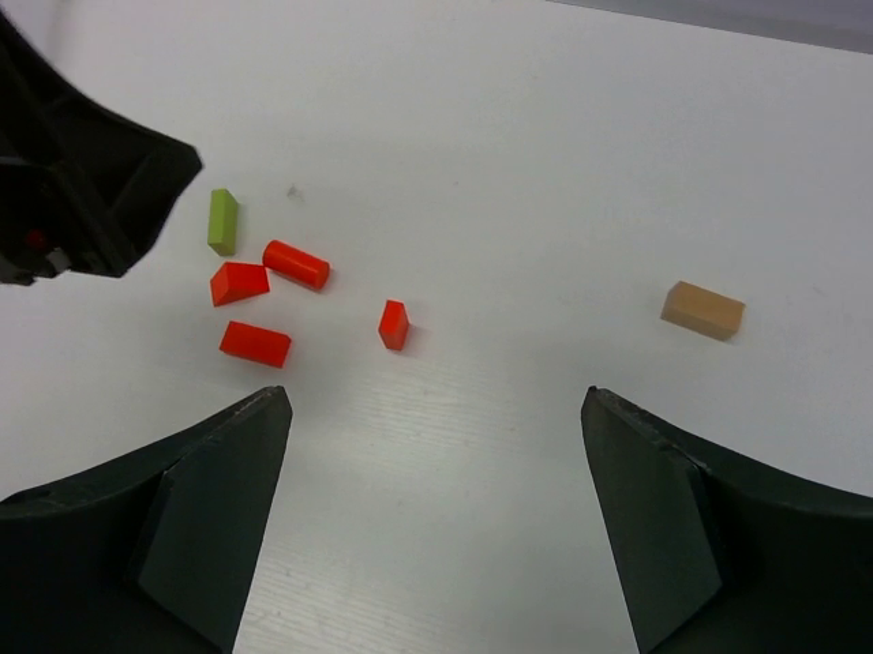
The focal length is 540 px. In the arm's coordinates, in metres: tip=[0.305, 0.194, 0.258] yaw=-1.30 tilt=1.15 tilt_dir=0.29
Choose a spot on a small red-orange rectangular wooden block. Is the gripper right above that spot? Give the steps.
Small red-orange rectangular wooden block: pixel (396, 323)
Where the gripper would land: (453, 456)
Offset right in the picture ~ -0.039 m
Offset up in the picture ~ 0.090 m
Picture right, in the arm's axes = (cos(yaw), sin(yaw)) = (cos(-1.30), sin(-1.30)) = (0.267, -0.964)
Picture up, in the arm's axes = (-sin(yaw), cos(yaw)) = (0.964, 0.267)
Move = offset right * picture right + offset up * picture up = -0.039 * (0.267, -0.964) + 0.090 * (0.964, 0.267) = (0.076, 0.062) m
Target = tip + move = (0.305, 0.194) + (0.076, 0.062) = (0.381, 0.256) m
Distance to move = sqrt(0.076**2 + 0.062**2) = 0.098 m
Lined up (within 0.02 m)? 0.098 >= 0.02, so no
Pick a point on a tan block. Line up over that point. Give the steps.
Tan block: pixel (699, 309)
Where the gripper would land: (453, 456)
Offset right in the picture ~ 0.182 m
Offset up in the picture ~ 0.102 m
Picture right, in the arm's axes = (cos(yaw), sin(yaw)) = (cos(-1.30), sin(-1.30)) = (0.267, -0.964)
Picture up, in the arm's axes = (-sin(yaw), cos(yaw)) = (0.964, 0.267)
Move = offset right * picture right + offset up * picture up = 0.182 * (0.267, -0.964) + 0.102 * (0.964, 0.267) = (0.147, -0.148) m
Target = tip + move = (0.305, 0.194) + (0.147, -0.148) = (0.452, 0.046) m
Distance to move = sqrt(0.147**2 + (-0.148)**2) = 0.209 m
Lined up already (within 0.02 m)? 0.209 >= 0.02, so no
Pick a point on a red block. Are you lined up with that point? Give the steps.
Red block: pixel (247, 341)
Where the gripper would land: (453, 456)
Offset right in the picture ~ -0.160 m
Offset up in the picture ~ 0.087 m
Picture right, in the arm's axes = (cos(yaw), sin(yaw)) = (cos(-1.30), sin(-1.30)) = (0.267, -0.964)
Picture up, in the arm's axes = (-sin(yaw), cos(yaw)) = (0.964, 0.267)
Move = offset right * picture right + offset up * picture up = -0.160 * (0.267, -0.964) + 0.087 * (0.964, 0.267) = (0.041, 0.177) m
Target = tip + move = (0.305, 0.194) + (0.041, 0.177) = (0.346, 0.371) m
Distance to move = sqrt(0.041**2 + 0.177**2) = 0.182 m
Lined up (within 0.02 m)? 0.182 >= 0.02, so no
